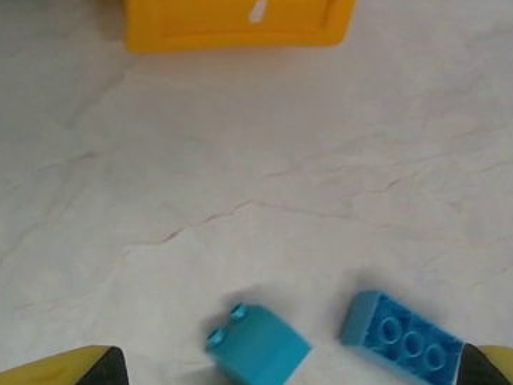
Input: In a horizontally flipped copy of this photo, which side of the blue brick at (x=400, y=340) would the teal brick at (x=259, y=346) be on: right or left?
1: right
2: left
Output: 1
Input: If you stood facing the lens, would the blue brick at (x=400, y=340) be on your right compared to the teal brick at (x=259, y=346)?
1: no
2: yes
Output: 1
